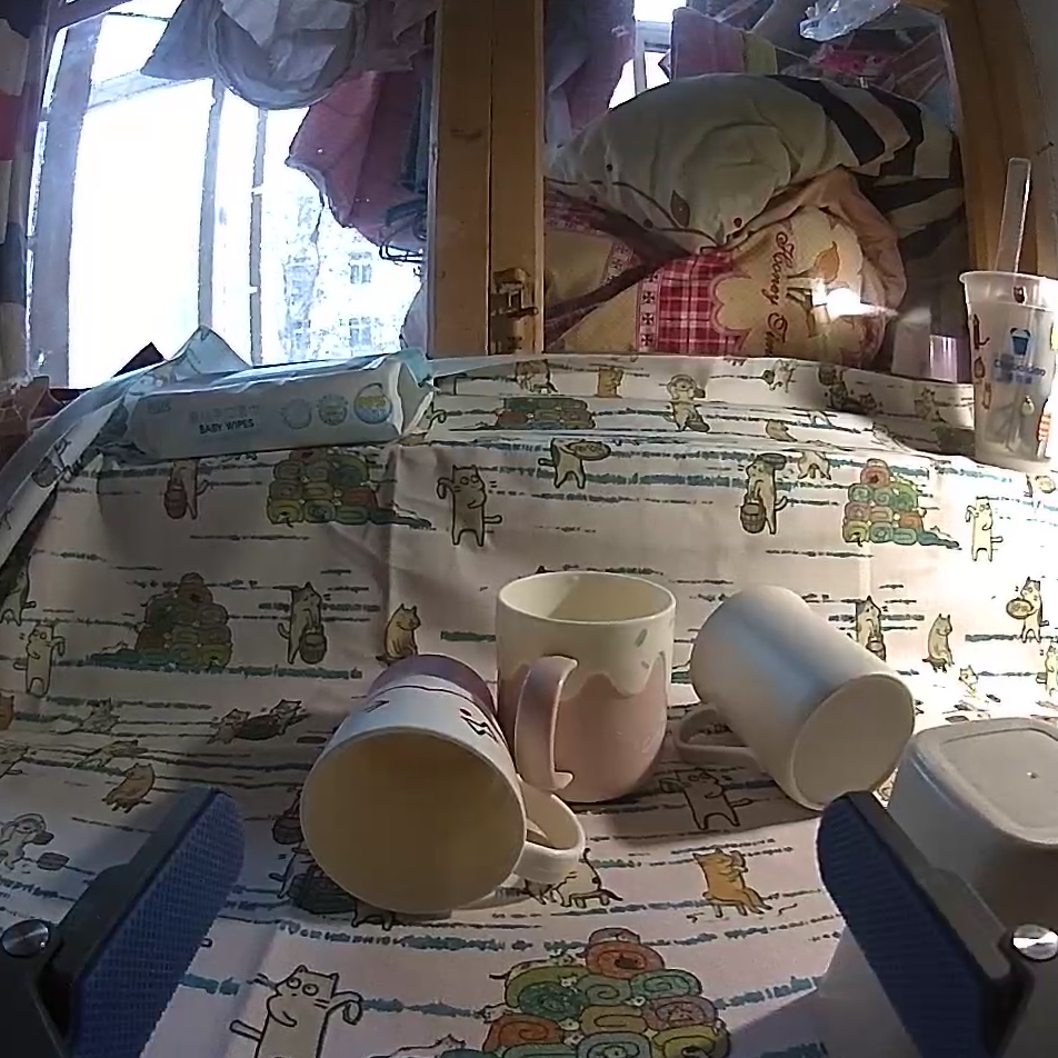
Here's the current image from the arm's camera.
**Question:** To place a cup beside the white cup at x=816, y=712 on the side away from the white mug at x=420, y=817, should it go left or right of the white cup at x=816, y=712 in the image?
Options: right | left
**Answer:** right

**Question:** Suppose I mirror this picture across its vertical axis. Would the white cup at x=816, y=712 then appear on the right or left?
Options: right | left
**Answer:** left

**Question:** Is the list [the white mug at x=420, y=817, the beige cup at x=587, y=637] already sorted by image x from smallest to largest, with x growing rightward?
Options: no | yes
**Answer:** yes

